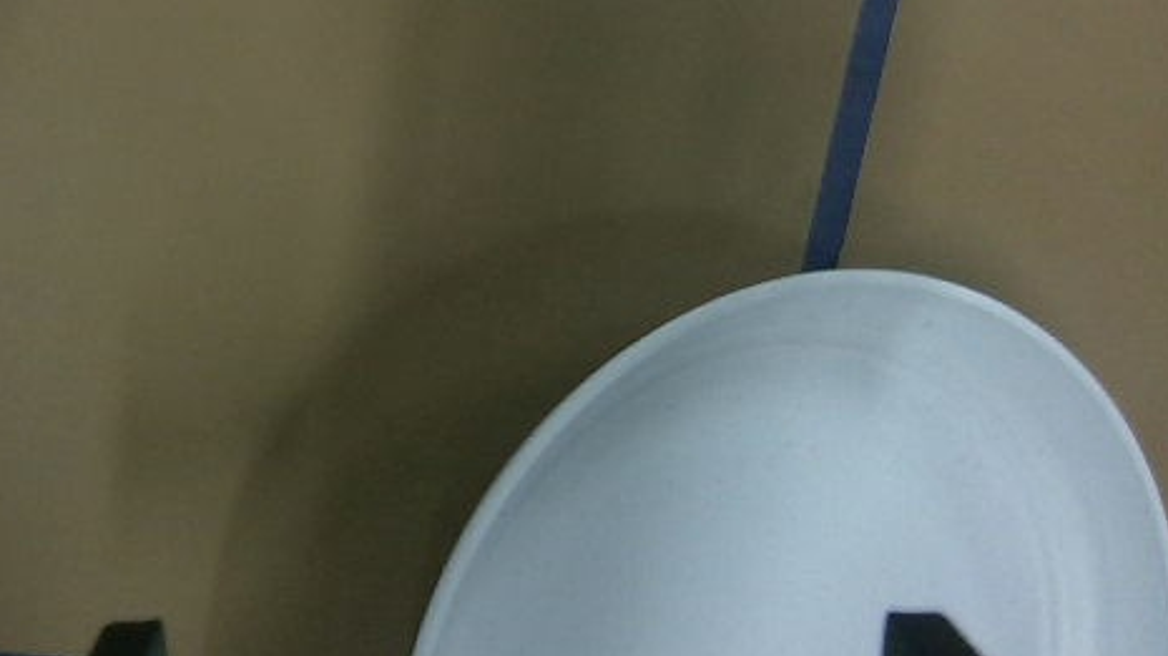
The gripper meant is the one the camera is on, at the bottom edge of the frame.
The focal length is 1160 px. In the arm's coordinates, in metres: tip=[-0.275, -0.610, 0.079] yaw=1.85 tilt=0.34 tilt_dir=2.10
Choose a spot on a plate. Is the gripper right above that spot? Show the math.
Plate: pixel (830, 451)
Where the gripper would land: (360, 494)
Error right in the image ~ 0.112 m
Error up in the image ~ -0.001 m
Image right, in the arm's axes = (cos(yaw), sin(yaw)) = (cos(1.85), sin(1.85)) = (-0.276, 0.961)
Image up, in the arm's axes = (-sin(yaw), cos(yaw)) = (-0.961, -0.276)
Move = error right * image right + error up * image up = 0.112 * (-0.276, 0.961) + (-0.001) * (-0.961, -0.276) = (-0.030, 0.108) m
New position = tip + move = (-0.275, -0.610) + (-0.030, 0.108) = (-0.305, -0.502) m
Distance to move = sqrt((-0.030)**2 + 0.108**2) = 0.112 m
Lined up (within 0.02 m)? 0.112 >= 0.02, so no
